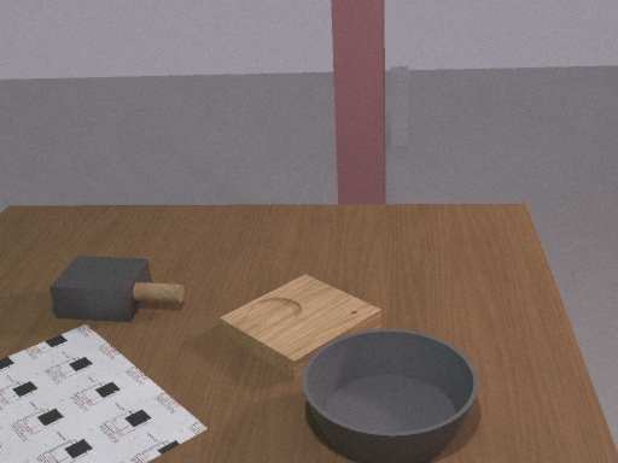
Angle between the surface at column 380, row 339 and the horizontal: 76 deg
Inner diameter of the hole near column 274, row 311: 50 mm
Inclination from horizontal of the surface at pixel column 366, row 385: 0 deg
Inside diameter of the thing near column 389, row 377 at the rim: 125 mm
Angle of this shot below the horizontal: 26 deg
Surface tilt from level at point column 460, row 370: 74 deg
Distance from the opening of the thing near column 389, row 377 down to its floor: 35 mm
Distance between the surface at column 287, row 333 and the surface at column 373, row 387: 95 mm
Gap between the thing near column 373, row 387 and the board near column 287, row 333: 28 mm
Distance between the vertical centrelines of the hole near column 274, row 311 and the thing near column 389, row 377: 162 mm
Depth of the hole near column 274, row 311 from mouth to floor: 4 mm
